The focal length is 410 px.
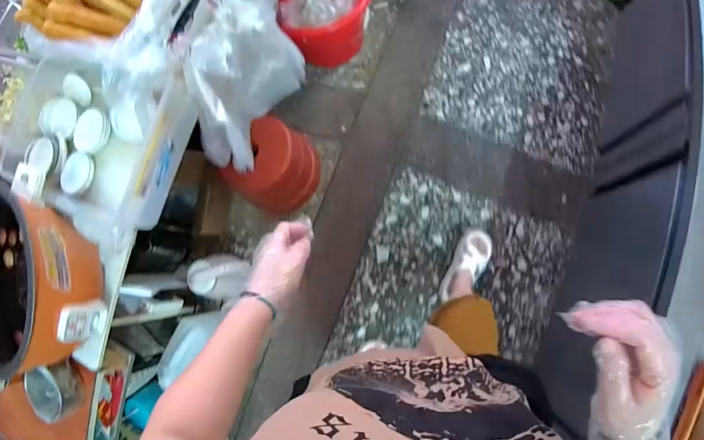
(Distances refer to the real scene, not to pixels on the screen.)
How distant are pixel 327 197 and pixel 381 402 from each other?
1202 millimetres

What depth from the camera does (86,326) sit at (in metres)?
0.613

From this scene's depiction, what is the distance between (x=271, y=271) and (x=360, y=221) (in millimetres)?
964

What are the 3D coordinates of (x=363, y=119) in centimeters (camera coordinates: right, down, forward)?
(4.1, -37.0, 146.7)

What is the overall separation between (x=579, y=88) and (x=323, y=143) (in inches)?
41.29

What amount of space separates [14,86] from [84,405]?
0.884 meters

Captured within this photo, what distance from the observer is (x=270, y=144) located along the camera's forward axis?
1236mm

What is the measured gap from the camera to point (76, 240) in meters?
0.627

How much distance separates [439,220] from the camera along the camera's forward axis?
4.579 feet

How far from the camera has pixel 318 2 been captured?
1.175 metres

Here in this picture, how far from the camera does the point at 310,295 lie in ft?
4.634

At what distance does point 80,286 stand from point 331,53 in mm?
1099

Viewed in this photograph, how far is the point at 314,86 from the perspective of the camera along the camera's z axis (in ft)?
4.958

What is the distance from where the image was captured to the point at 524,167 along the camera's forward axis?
1.386m

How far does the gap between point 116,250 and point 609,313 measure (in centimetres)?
77.2

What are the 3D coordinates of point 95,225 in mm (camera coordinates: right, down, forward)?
(-533, 4, 729)

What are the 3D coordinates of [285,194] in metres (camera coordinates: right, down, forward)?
(-0.211, -0.083, 1.298)

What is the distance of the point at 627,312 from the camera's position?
21.4 cm
